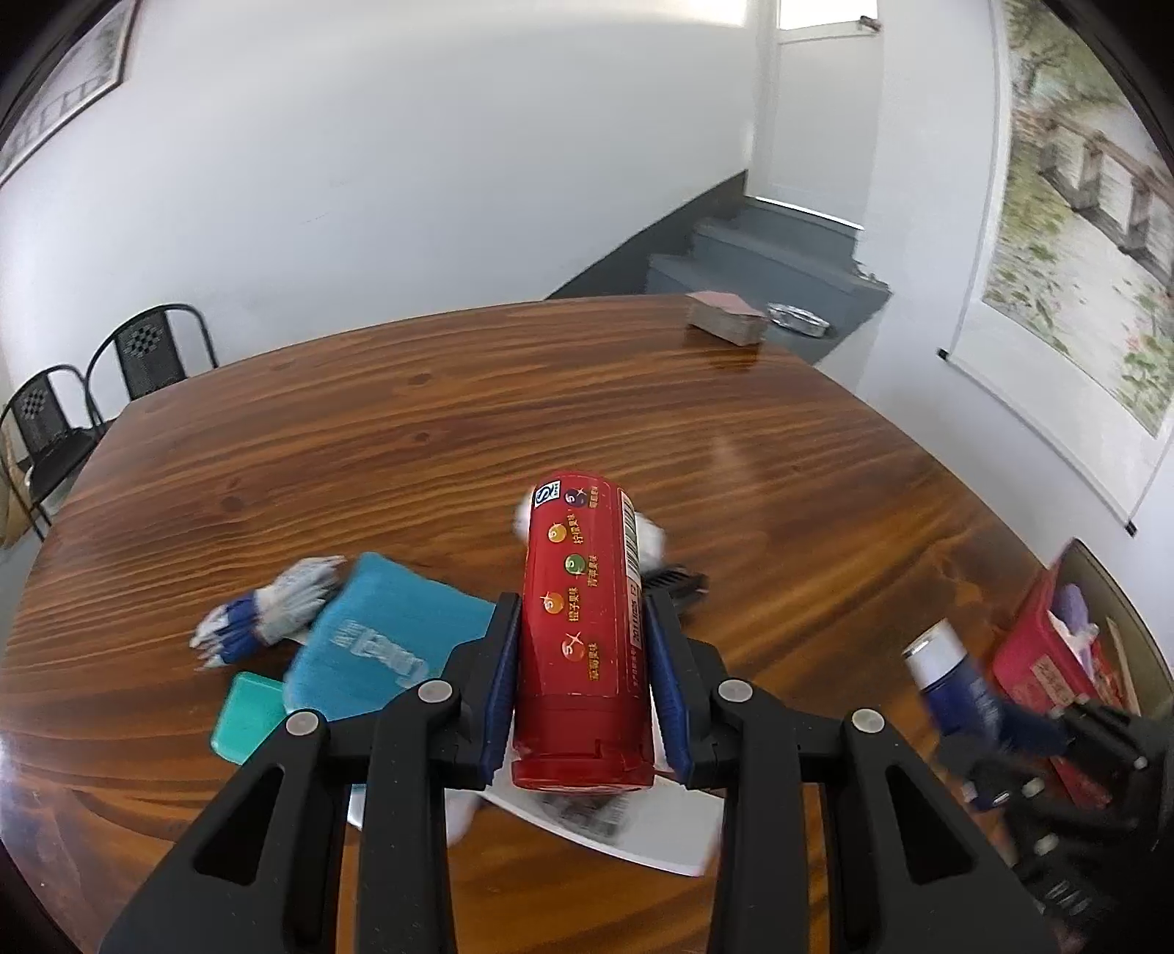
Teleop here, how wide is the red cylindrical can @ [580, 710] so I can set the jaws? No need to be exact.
3 cm
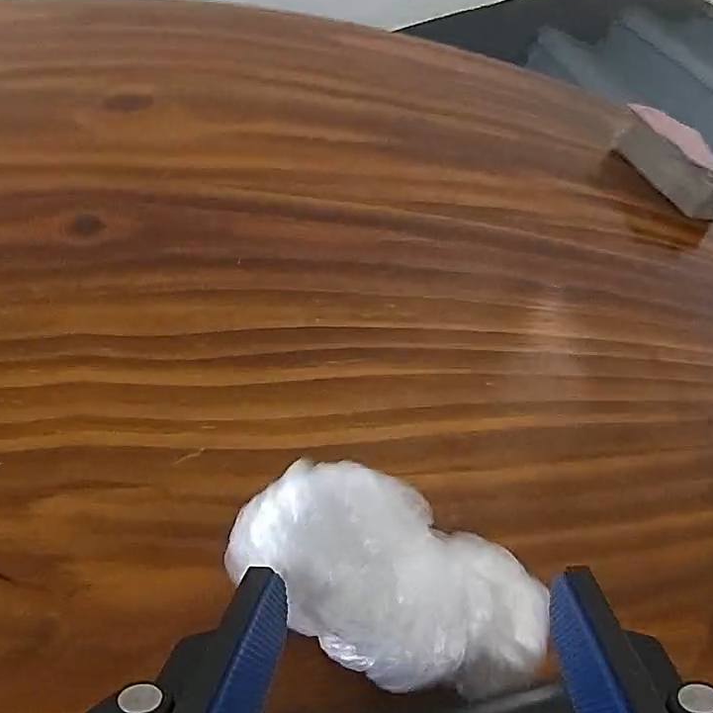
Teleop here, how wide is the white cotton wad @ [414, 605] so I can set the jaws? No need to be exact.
4 cm
